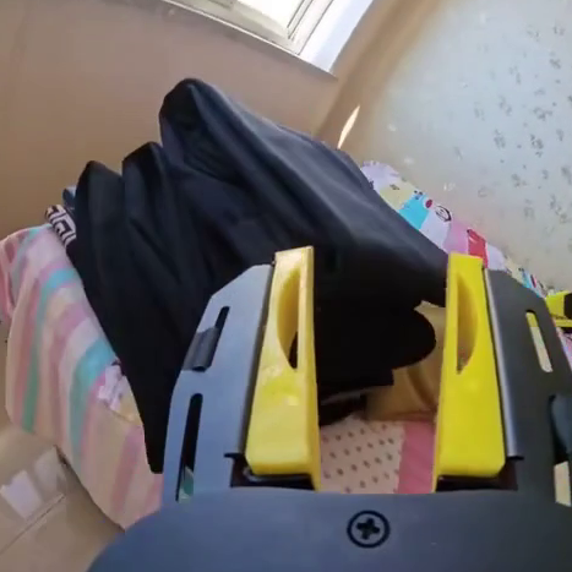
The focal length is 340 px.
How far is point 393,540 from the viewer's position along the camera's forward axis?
0.045 metres

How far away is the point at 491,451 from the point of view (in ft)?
0.188

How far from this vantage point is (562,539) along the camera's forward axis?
0.035m

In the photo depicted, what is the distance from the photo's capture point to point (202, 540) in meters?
0.051

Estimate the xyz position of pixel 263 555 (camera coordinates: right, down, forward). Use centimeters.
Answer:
(-0.6, 4.3, 4.8)

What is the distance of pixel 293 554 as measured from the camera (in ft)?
0.154

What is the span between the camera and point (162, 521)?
0.055 meters

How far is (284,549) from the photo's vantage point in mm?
48

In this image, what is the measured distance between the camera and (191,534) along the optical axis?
0.052 metres

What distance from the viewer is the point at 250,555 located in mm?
48
